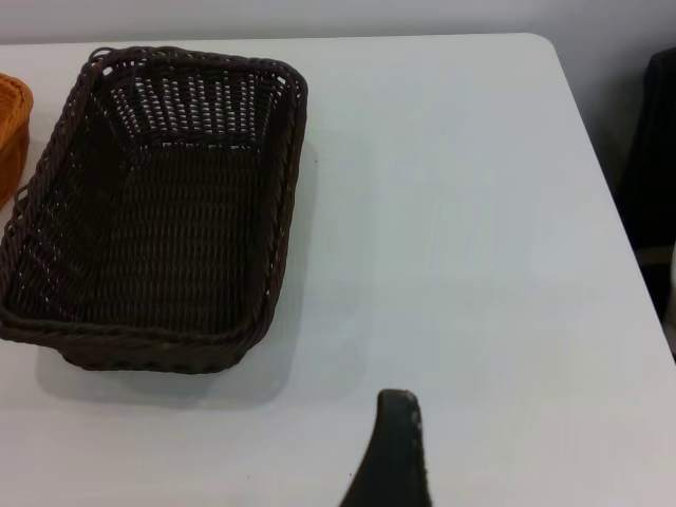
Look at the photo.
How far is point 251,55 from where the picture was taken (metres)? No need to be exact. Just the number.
0.72
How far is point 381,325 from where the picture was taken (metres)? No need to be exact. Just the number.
0.53
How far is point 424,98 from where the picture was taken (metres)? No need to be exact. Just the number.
0.68
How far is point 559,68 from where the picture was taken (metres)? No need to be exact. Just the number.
0.70
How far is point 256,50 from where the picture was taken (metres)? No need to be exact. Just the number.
0.73
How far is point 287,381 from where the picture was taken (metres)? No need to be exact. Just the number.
0.50
